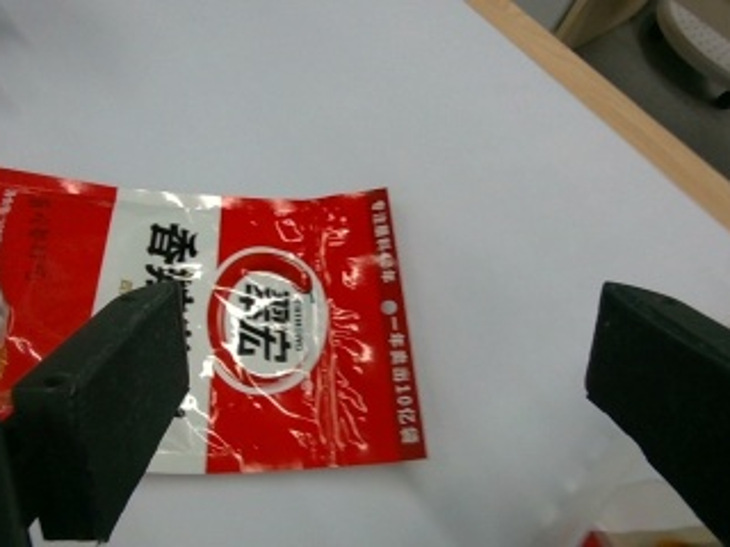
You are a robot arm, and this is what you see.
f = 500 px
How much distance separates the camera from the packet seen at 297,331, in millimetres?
259 mm

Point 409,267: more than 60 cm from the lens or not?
nope

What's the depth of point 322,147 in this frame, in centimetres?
33.3 cm

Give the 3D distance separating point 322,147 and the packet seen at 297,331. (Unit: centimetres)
13.8 cm

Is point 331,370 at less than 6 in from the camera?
nope

